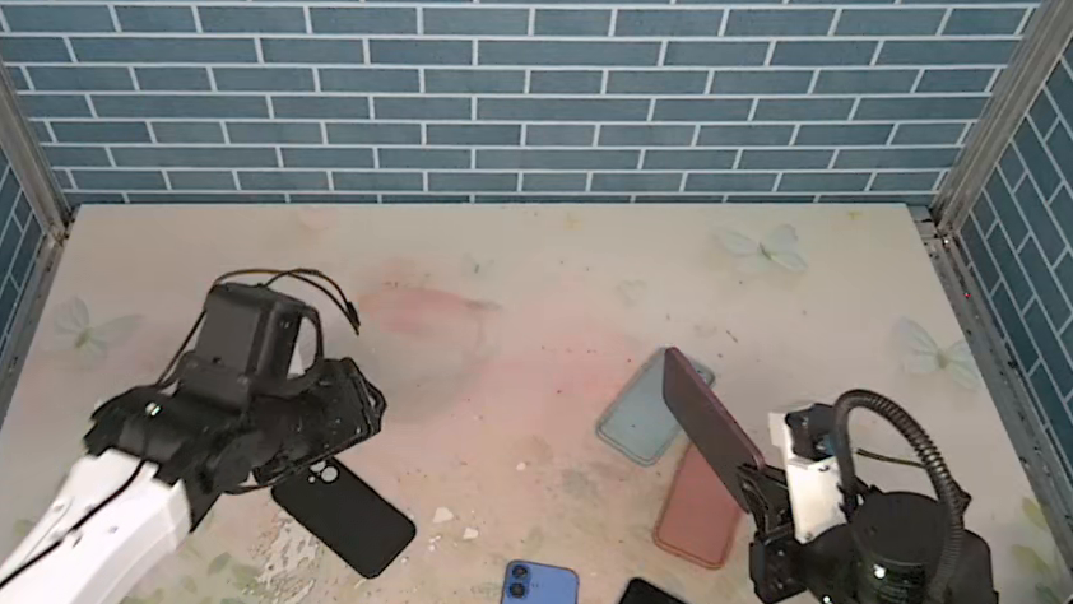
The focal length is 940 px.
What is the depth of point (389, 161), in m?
1.209
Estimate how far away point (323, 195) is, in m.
1.251
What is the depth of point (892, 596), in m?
0.545
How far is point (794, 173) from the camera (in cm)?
122.9
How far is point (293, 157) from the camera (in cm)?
120.6
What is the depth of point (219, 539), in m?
0.951
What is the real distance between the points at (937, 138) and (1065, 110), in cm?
15.5
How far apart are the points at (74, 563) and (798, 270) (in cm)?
95.6
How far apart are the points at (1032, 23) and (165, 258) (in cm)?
107.5
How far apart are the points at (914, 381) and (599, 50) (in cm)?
52.8
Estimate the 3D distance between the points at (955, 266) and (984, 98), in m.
0.228
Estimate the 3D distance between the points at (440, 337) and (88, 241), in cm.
49.9
